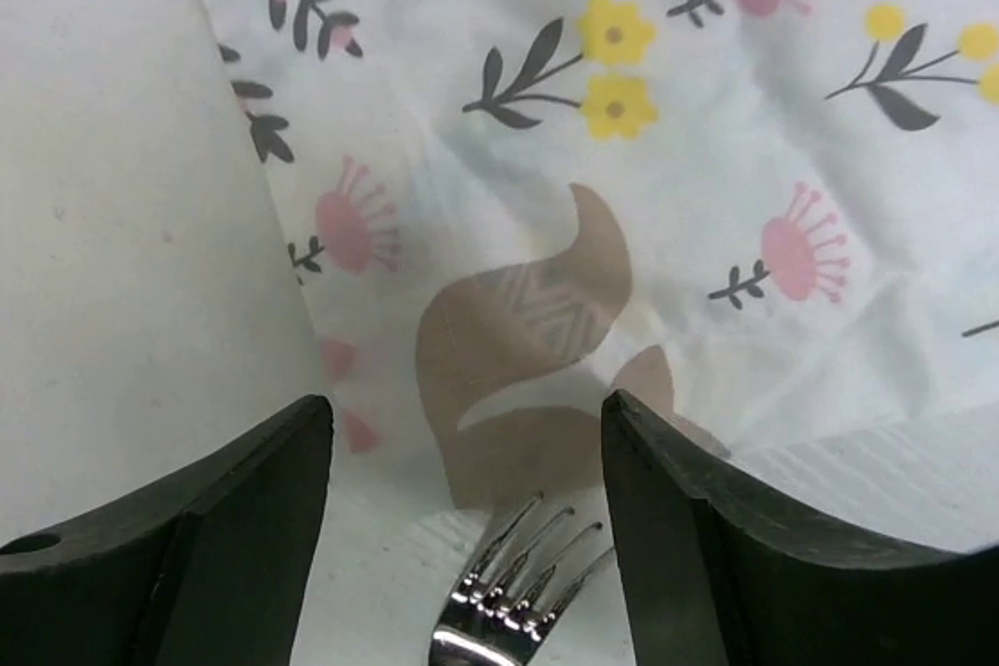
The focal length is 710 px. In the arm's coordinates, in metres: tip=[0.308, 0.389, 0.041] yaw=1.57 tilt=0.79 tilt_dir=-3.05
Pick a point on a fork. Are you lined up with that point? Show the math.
Fork: at (497, 614)
Where the gripper would land if lowered vertically: (470, 394)
Gap right in the picture ≈ 0.005 m
Gap up in the picture ≈ -0.054 m
Picture right, in the arm's axes = (cos(yaw), sin(yaw)) = (cos(1.57), sin(1.57)) = (0.001, 1.000)
Picture up, in the arm's axes = (-sin(yaw), cos(yaw)) = (-1.000, 0.001)
Move = gap right · picture right + gap up · picture up = 0.005 · (0.001, 1.000) + (-0.054) · (-1.000, 0.001) = (0.054, 0.005) m
Target = tip + move = (0.308, 0.389) + (0.054, 0.005) = (0.362, 0.394) m
Distance to move = √(0.054² + 0.005²) = 0.054 m
Lined up (within 0.02 m)? 0.054 ≥ 0.02, so no
